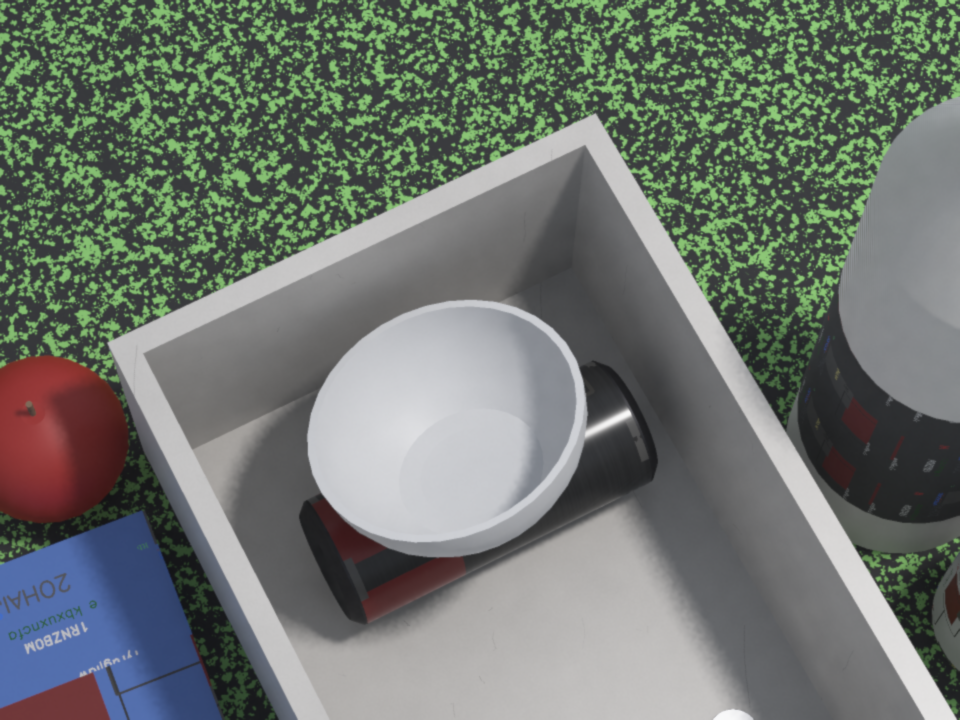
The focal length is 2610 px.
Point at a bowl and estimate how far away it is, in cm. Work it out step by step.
Pixel: (449, 428)
Opposite edges: (309, 428), (585, 428)
Apparent size = 585 - 309 = 276 px
True size: about 10.5 cm
Distance from the camera = focal length * true size / apparent size = 2610 * 10.5 / 276 = 99.3 cm
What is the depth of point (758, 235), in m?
1.089
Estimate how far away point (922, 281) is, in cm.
82.3
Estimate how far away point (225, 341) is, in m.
0.967
